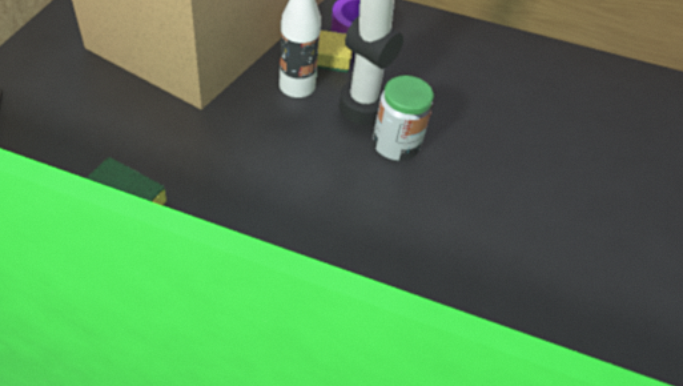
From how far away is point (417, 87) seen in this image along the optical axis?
88.4 centimetres

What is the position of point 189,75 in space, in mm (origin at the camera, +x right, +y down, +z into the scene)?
(-235, -182, 925)

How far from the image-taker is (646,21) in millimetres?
1400

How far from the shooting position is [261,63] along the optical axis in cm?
105.3

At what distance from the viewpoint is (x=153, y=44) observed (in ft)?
3.019

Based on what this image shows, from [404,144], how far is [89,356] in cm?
53.0

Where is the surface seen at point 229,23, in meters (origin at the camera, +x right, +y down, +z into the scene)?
(-0.173, -0.262, 0.921)

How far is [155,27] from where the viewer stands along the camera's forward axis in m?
0.889

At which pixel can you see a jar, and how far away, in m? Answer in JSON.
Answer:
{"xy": [402, 117], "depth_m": 0.870}

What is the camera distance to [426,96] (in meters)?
0.874

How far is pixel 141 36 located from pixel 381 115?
39.1 centimetres

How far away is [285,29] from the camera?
0.914 meters

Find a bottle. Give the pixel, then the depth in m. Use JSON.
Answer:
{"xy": [300, 33], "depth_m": 0.907}

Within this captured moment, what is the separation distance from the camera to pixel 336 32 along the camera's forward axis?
43.07 inches
